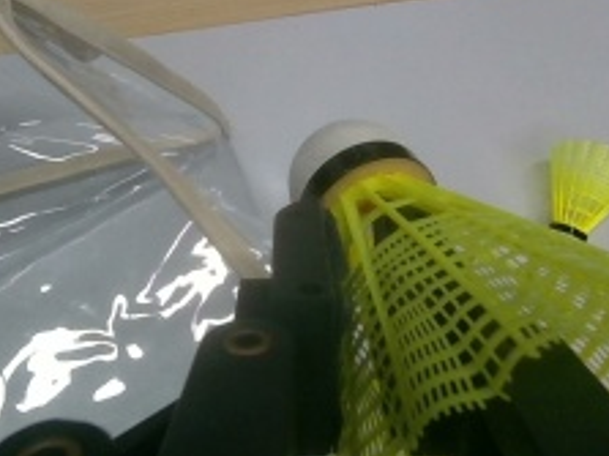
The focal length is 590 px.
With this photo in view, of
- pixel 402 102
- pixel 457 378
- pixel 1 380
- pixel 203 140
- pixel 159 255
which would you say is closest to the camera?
pixel 457 378

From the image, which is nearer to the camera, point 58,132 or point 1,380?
point 1,380

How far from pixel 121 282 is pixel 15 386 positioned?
0.245 feet

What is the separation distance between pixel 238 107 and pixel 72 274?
149 mm

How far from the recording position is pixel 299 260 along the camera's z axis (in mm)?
91

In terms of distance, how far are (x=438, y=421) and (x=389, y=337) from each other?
14mm

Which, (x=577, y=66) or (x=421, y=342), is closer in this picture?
(x=421, y=342)

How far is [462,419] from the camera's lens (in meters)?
0.070

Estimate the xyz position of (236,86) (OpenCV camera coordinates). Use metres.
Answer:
(-0.046, -0.095, 0.392)

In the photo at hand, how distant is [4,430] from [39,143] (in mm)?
157

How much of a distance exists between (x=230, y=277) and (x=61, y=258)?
0.312 feet

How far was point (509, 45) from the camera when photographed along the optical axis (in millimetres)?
479

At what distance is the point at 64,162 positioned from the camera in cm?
33.7

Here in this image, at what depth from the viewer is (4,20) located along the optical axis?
181mm

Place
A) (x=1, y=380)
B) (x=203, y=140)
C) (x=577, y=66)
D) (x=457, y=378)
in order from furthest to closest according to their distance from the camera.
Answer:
(x=577, y=66) > (x=203, y=140) > (x=1, y=380) > (x=457, y=378)

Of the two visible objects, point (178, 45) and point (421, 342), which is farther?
point (178, 45)

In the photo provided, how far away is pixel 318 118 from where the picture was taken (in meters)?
0.402

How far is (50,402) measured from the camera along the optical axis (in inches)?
11.90

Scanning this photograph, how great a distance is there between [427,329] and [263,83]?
1.117 feet

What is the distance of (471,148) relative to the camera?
0.433 meters

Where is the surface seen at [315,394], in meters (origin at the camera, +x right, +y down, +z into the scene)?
(0.001, 0.023, 0.083)

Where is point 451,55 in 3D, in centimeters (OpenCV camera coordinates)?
(11.4, -13.3, 45.6)

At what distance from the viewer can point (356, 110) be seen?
41.4 cm
